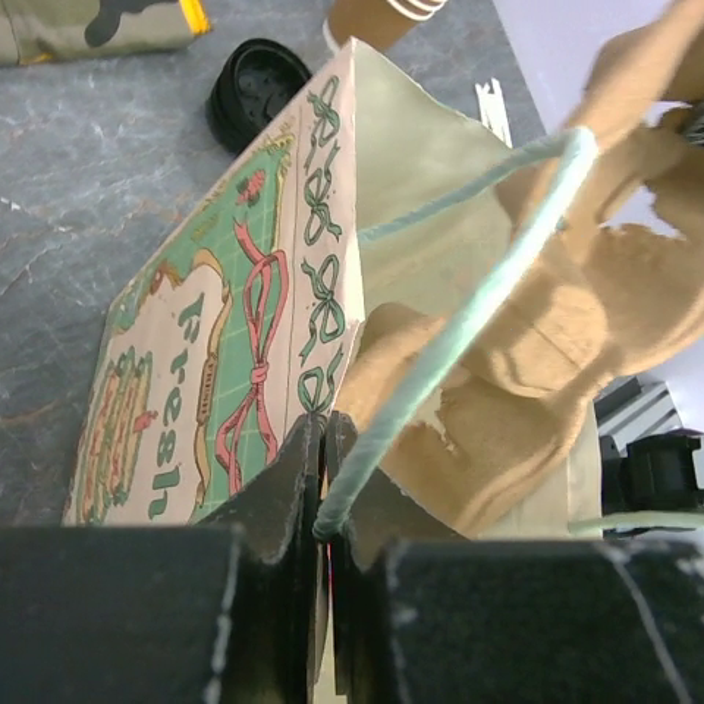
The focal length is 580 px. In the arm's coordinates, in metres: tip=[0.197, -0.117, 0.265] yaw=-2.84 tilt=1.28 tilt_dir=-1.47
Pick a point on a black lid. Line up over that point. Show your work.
Black lid: at (261, 77)
Spot straight below the gripper: (90, 501)
Gap right in the picture: about 0.080 m
Gap up in the picture: about 0.342 m
Picture right, in the arm's axes = (cos(yaw), sin(yaw)) = (cos(-2.84), sin(-2.84)) = (-0.955, -0.297)
Picture up, in the arm's axes = (-sin(yaw), cos(yaw)) = (0.297, -0.955)
Move = gap right * picture right + gap up * picture up = 0.080 * (-0.955, -0.297) + 0.342 * (0.297, -0.955) = (0.025, -0.350) m
Goal = tip + move = (0.197, -0.117) + (0.025, -0.350) = (0.222, -0.467) m
Length of the move = sqrt(0.025^2 + (-0.350)^2) = 0.351 m
Already lined up (within 0.02 m)? 0.351 >= 0.02, so no
